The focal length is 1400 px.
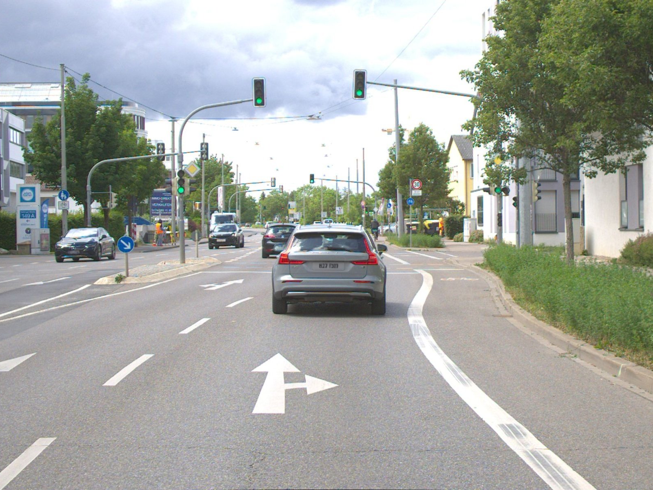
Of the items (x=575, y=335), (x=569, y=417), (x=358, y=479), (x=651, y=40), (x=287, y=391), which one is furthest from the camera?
(x=575, y=335)

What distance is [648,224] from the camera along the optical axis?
163ft

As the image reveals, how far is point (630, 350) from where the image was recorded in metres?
15.3

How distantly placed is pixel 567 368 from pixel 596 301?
241cm

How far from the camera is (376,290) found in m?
21.6

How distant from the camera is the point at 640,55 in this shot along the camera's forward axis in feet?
55.6

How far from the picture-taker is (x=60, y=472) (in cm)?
860

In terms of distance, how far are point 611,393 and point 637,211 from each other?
3951 cm

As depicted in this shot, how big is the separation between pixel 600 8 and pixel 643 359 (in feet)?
15.6

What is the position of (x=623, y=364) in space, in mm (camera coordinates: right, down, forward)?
(3025, 1205, 14234)

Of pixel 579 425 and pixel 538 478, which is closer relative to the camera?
pixel 538 478

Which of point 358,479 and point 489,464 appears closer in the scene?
point 358,479

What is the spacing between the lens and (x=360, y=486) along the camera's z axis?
8.13m

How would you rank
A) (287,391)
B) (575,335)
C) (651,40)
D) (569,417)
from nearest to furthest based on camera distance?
(569,417)
(287,391)
(651,40)
(575,335)

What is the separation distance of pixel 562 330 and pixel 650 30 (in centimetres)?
414

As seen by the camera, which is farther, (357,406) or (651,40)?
(651,40)

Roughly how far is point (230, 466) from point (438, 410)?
315cm

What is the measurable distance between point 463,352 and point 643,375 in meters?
3.65

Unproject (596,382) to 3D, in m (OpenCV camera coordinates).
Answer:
(2.62, 1.32, 13.54)

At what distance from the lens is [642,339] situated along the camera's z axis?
14.7 m

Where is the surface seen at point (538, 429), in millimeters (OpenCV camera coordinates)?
(1588, 1374, 10512)

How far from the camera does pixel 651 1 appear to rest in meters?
16.7

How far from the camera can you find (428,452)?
30.9 ft
